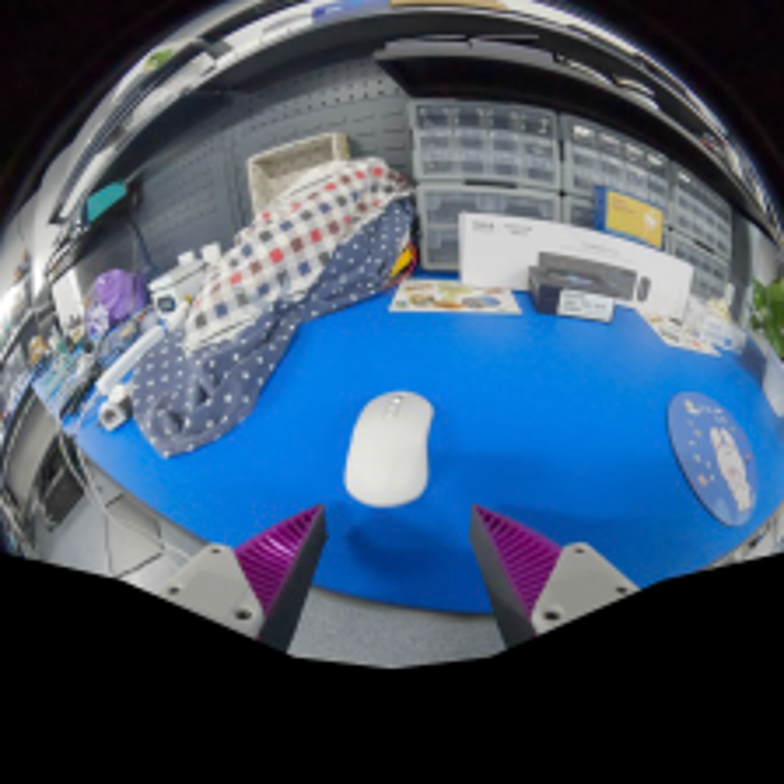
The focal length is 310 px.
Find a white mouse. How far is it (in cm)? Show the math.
Pixel: (386, 453)
Endpoints: (352, 446), (425, 453)
Size in pixels = √((425 − 352)² + (453 − 446)²) = 73 px
True size ≈ 5.5 cm
Depth = focal length × true size / size in pixels = 310 × 5.5 / 73 = 23.4 cm
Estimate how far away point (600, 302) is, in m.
0.393
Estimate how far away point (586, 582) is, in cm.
6.8
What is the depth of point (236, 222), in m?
0.745
